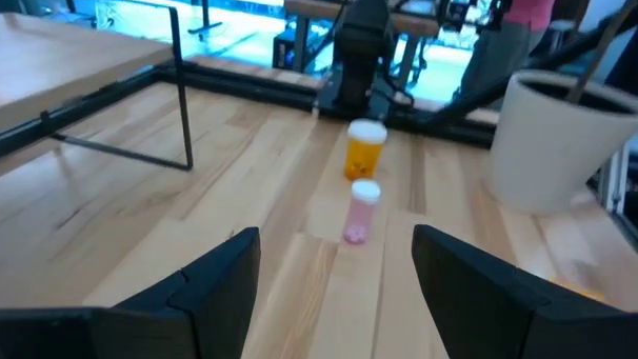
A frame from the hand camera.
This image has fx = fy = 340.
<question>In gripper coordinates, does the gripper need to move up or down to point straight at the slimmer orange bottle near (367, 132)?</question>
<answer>Down.</answer>
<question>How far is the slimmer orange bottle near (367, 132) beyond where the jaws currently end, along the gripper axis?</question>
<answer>30.3 cm.</answer>
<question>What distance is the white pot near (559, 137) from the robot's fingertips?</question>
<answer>35.9 cm.</answer>
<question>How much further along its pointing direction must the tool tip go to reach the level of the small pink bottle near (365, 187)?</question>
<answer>19.7 cm.</answer>
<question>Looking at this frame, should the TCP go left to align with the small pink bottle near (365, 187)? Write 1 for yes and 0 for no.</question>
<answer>0</answer>
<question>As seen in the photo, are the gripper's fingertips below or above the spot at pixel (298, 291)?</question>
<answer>Above.</answer>
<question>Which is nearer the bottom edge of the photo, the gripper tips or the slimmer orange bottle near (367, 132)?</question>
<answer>The gripper tips.</answer>
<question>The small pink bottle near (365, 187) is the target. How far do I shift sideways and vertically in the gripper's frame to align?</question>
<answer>Right 4.5 cm, down 5.7 cm.</answer>
